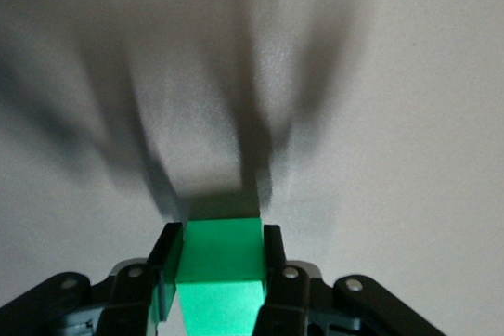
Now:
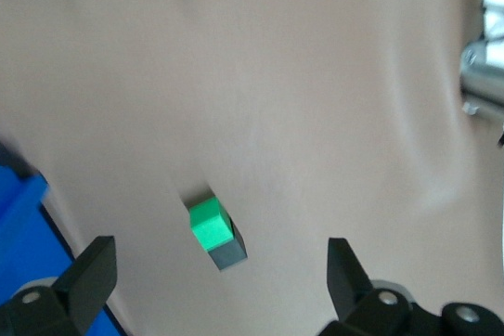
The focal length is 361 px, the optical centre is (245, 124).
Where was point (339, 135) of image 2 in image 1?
out of view
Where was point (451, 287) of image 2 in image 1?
out of view
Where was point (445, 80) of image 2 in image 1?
out of view
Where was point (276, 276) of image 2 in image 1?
out of view
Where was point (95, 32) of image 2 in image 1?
out of view
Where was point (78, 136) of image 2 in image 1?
out of view
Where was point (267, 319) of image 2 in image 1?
out of view
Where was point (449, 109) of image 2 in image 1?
out of view
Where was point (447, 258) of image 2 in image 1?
out of view
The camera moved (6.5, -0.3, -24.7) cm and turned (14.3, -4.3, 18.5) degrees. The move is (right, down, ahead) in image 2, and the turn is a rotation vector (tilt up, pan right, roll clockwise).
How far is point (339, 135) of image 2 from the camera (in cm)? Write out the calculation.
Same point in image 1: out of view, so can't triangulate
Depth by eye ≈ 36.6 cm
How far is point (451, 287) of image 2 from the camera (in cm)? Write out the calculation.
Same point in image 1: out of view, so can't triangulate
Depth by eye ≈ 49.7 cm
